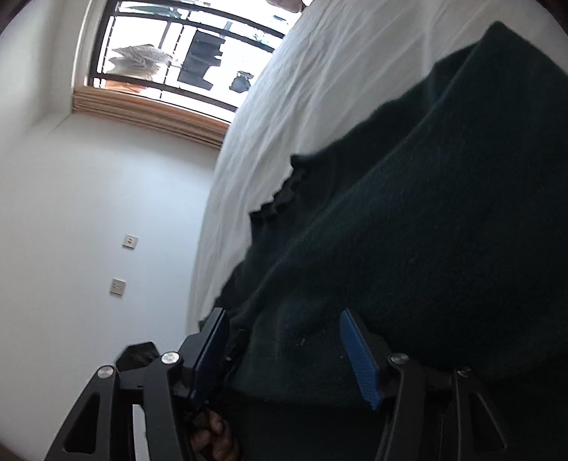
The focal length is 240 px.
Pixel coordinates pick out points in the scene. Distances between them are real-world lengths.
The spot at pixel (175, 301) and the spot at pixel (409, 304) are 147.7 cm apart.
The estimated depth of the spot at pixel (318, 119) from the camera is 28.7 cm.
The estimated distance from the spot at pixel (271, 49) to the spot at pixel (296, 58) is 188.4 cm.
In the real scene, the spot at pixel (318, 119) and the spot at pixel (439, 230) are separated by 24.0 cm, point to point.
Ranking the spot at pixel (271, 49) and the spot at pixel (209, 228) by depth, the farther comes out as the spot at pixel (271, 49).
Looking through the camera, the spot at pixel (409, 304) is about 9.9 cm away.
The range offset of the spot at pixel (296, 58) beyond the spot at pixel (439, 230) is 42.6 cm.
